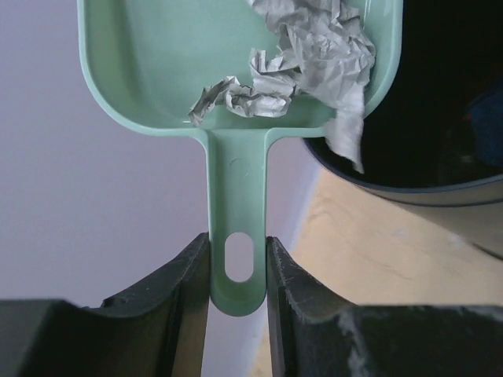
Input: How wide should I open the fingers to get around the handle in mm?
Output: 25 mm
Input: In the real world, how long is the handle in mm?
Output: 84 mm
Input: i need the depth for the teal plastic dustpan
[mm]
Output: 154 mm
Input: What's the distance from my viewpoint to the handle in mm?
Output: 134 mm
